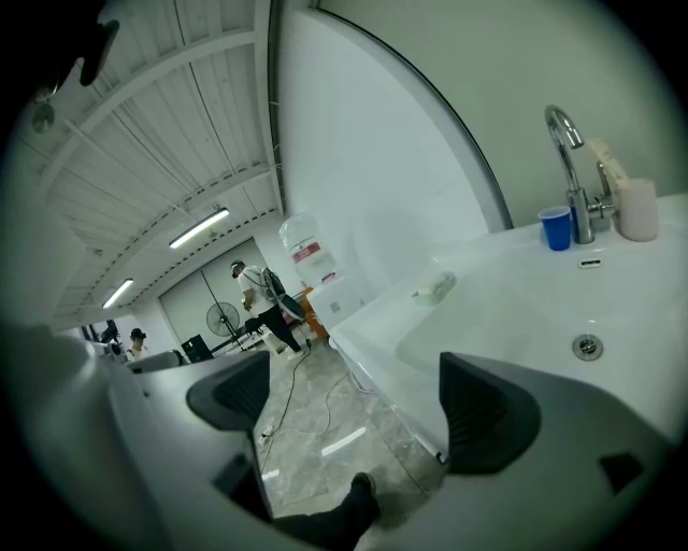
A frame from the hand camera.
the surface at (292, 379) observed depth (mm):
1657
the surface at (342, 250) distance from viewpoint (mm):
1671
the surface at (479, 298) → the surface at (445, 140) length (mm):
455
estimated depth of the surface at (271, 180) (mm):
2708
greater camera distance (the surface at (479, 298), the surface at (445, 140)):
surface at (445, 140)
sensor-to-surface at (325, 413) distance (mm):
1004
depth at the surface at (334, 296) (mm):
1001
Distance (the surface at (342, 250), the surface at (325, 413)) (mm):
1480
